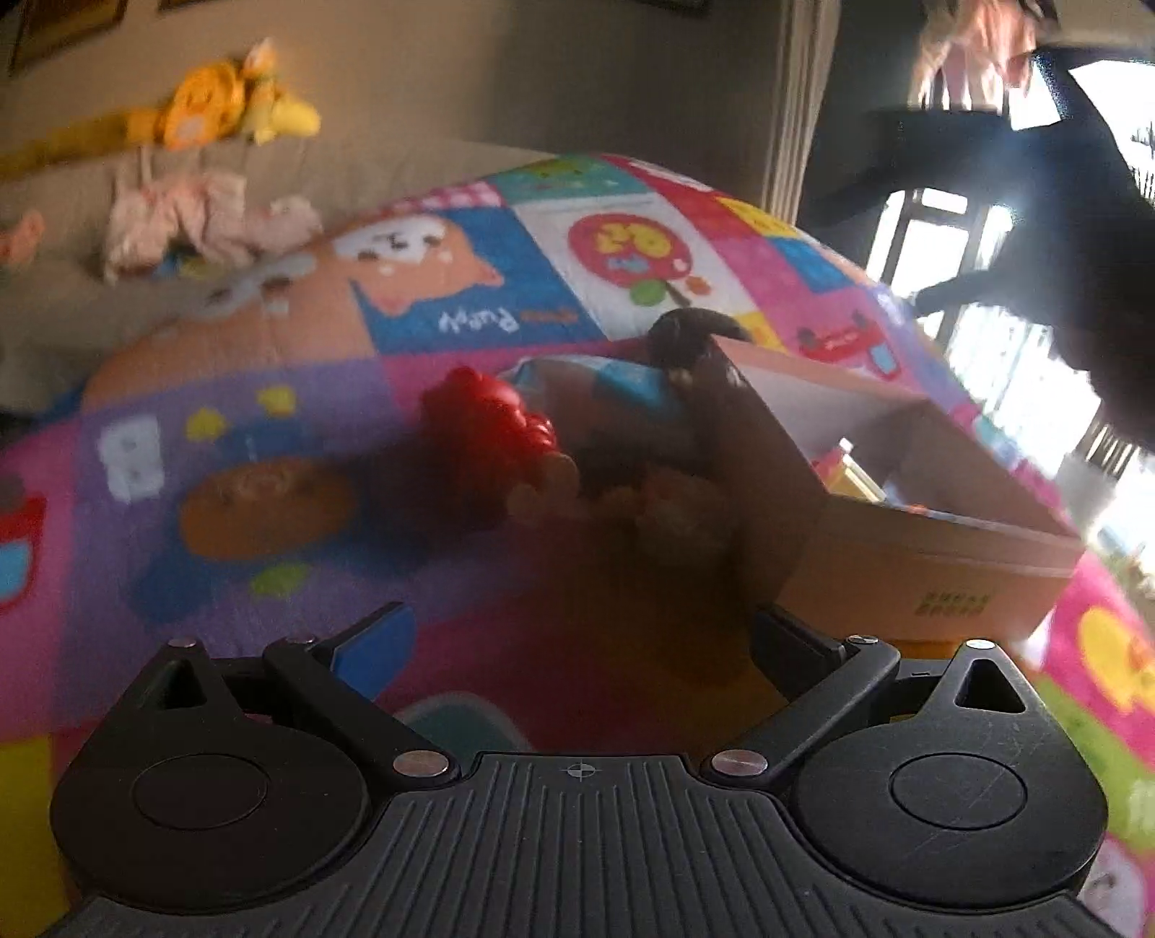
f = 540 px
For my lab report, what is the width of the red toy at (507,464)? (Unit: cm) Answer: 5.0
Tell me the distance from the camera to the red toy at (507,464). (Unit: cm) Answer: 22.4
